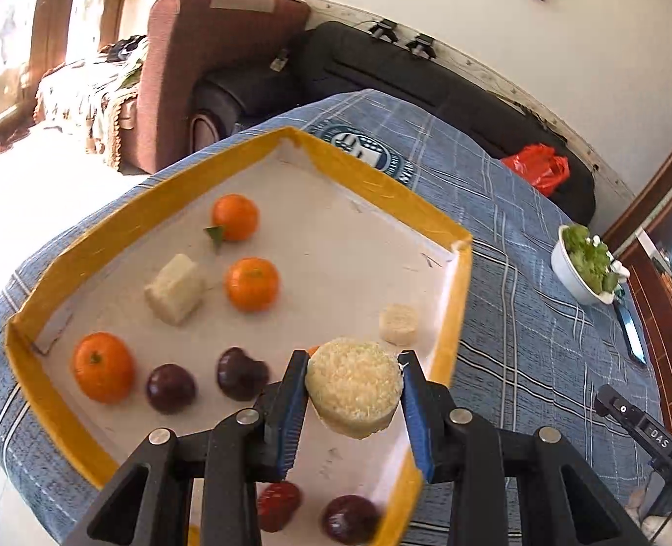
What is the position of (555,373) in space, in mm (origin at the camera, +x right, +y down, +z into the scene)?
(244, 112, 258)

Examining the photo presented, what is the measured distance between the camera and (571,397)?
244 mm

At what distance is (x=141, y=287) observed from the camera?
16.9 cm

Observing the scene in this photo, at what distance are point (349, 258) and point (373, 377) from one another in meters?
0.17

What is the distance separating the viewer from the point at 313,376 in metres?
0.10

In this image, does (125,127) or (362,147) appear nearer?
(362,147)

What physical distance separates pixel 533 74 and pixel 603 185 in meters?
0.80

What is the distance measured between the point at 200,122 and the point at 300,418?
54.93 inches

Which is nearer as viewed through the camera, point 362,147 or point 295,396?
point 295,396

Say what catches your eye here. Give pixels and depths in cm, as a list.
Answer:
- small pale slice [398, 324]: 20.8 cm
- pale round fruit slice [354, 387]: 9.4 cm
- pale block [176, 288]: 15.5 cm
- red bag [537, 173]: 92.0 cm
- yellow-rimmed tray [459, 303]: 21.3 cm

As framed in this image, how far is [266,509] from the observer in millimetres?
107

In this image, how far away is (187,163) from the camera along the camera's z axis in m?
0.26

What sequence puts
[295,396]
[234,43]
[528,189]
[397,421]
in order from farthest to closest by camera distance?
[234,43] > [528,189] > [397,421] > [295,396]

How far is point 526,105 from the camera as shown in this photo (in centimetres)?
124.1

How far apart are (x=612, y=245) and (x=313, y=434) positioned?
1947 mm

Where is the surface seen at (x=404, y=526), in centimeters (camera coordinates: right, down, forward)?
(2.9, 11.7, 10.0)

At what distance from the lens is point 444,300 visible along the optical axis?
253mm

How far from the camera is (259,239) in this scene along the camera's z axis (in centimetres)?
23.3
